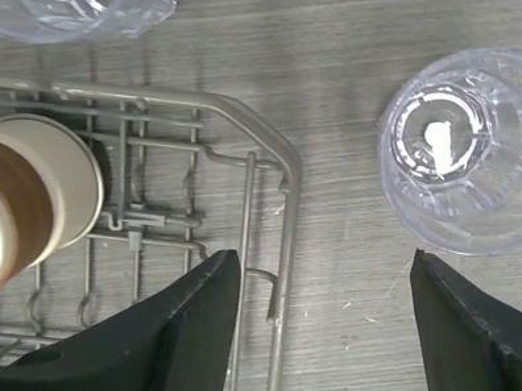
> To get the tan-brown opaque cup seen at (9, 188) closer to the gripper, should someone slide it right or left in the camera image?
right
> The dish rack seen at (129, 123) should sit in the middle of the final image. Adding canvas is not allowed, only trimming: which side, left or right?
right
